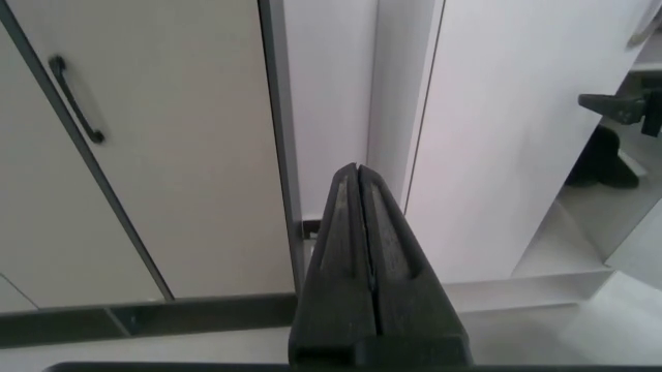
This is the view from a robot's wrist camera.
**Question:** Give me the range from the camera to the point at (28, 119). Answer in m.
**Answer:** That's 0.373 m.

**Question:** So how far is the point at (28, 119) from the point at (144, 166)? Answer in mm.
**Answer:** Somewhere around 124 mm.

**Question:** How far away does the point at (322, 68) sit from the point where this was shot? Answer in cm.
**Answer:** Roughly 62.1 cm.

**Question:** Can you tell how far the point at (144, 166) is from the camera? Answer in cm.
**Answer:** I'd say 42.3 cm.

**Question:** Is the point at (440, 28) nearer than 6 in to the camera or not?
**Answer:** No

